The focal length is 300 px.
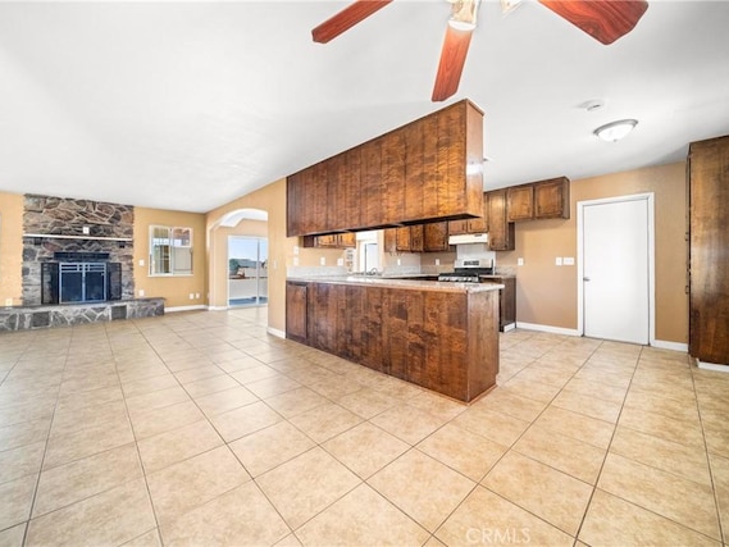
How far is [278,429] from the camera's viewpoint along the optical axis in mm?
2105

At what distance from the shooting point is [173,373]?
3181mm

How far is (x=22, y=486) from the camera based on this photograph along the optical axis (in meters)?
1.53

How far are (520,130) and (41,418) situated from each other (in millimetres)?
4810

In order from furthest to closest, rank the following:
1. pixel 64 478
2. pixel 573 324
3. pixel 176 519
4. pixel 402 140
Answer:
pixel 573 324 > pixel 402 140 > pixel 64 478 > pixel 176 519

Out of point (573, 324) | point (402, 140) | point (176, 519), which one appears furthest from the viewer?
point (573, 324)

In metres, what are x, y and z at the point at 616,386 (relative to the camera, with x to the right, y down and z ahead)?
(2.36, 1.05, 2.90)

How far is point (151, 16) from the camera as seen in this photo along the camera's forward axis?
1.65 meters

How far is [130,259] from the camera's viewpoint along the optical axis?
6803 millimetres

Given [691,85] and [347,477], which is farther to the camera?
[691,85]

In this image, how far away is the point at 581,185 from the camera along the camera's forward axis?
4.79 m

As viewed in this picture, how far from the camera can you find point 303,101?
2.51 metres

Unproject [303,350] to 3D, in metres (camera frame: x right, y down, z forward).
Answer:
(-0.83, 1.03, 4.05)

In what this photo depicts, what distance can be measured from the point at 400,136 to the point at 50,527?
137 inches

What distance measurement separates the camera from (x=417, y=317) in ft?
9.29

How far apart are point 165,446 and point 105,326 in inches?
204

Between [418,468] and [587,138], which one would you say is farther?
[587,138]

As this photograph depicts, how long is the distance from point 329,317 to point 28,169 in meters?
4.80

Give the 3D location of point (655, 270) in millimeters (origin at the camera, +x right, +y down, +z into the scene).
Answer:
(3977, -37, 4248)

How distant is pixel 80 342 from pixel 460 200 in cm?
554

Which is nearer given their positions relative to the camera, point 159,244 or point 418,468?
point 418,468

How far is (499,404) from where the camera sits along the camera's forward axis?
8.28ft

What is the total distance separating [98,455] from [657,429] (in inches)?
144
